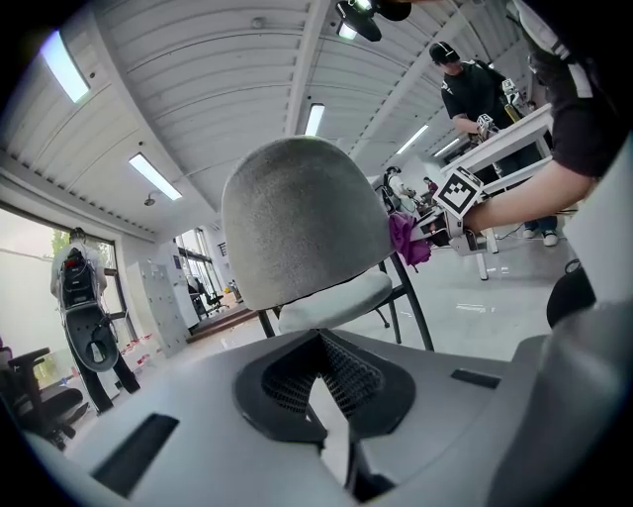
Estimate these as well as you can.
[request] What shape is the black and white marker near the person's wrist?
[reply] The marker is square.
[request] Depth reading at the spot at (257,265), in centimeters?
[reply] 26.9
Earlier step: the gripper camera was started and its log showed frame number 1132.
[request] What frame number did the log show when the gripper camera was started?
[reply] Frame 1132
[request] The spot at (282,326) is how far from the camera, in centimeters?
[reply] 46.0
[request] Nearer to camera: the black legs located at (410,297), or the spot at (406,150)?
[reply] black legs located at (410,297)
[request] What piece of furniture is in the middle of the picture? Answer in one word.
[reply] Chair
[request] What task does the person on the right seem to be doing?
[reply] They seem to be wiping a piece of furniture with a purple cloth.
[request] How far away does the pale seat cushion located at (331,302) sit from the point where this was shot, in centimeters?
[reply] 43.5
